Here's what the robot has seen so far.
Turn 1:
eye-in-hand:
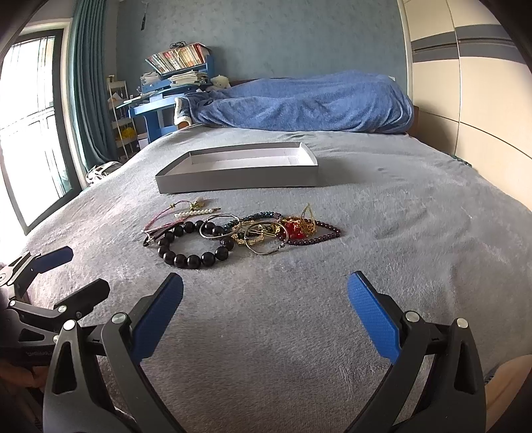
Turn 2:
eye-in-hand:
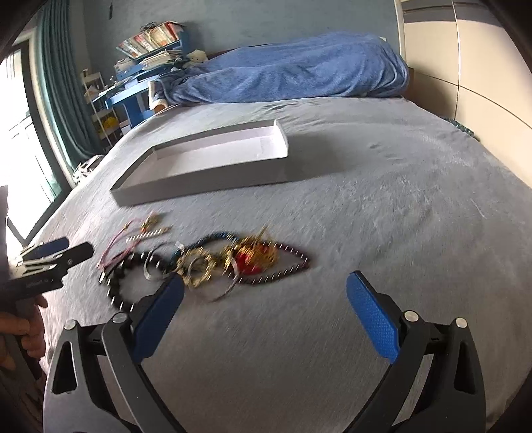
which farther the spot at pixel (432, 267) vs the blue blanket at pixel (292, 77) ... the blue blanket at pixel (292, 77)
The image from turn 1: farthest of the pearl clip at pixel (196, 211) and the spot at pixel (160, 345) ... the pearl clip at pixel (196, 211)
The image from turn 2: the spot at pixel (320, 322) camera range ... 0.130 metres
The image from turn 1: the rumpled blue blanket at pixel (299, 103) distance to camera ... 0.972 metres
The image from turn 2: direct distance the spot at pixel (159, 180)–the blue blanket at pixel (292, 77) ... 0.870 metres
